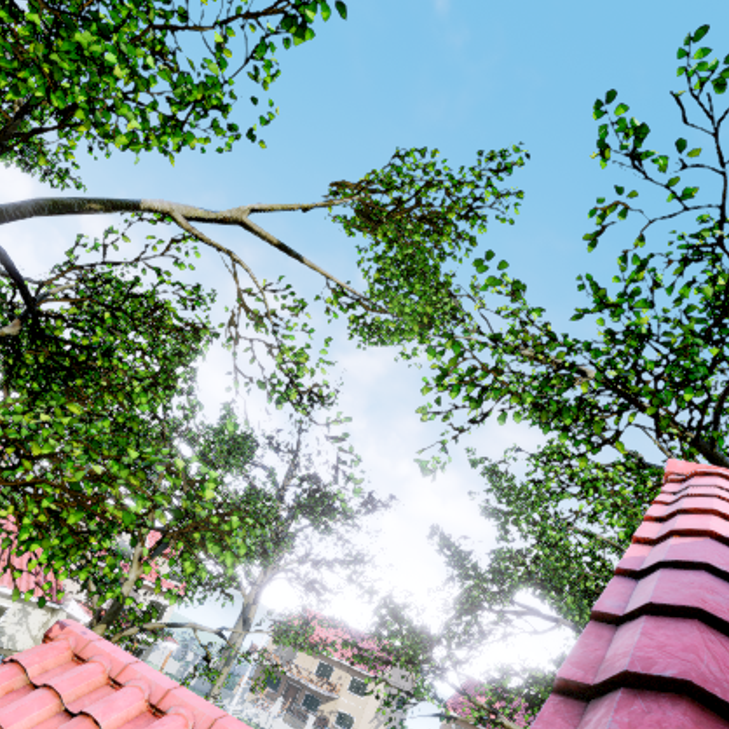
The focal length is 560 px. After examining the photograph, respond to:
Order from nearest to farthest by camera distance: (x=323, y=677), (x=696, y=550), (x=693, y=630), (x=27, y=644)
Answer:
(x=693, y=630) < (x=696, y=550) < (x=27, y=644) < (x=323, y=677)

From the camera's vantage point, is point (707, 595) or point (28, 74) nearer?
point (707, 595)

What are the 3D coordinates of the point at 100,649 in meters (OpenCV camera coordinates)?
(-2.40, 2.63, 5.11)

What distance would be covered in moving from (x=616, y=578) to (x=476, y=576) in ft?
58.7

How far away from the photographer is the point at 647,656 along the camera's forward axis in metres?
1.30

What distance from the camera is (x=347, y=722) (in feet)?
163

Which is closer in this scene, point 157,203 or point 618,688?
point 618,688

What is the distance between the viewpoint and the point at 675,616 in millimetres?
1541

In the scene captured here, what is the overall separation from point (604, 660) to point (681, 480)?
106 inches

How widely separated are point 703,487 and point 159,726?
4.27m

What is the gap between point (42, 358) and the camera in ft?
26.0

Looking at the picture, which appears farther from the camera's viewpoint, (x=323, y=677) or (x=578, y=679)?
(x=323, y=677)

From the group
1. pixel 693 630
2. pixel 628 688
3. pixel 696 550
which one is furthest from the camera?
pixel 696 550

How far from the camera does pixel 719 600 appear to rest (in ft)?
5.28

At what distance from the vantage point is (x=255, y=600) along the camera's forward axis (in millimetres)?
45495

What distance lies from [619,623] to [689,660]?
0.37 m

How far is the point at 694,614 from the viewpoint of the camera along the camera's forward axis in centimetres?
152

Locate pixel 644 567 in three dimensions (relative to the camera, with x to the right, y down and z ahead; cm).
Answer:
(103, 75, 196)

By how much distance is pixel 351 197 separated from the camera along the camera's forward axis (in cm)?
842

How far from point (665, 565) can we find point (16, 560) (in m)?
38.3

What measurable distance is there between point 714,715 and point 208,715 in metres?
4.25

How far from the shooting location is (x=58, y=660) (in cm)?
507

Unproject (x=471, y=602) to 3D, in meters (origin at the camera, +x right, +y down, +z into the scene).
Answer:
(3.11, 6.86, 15.47)
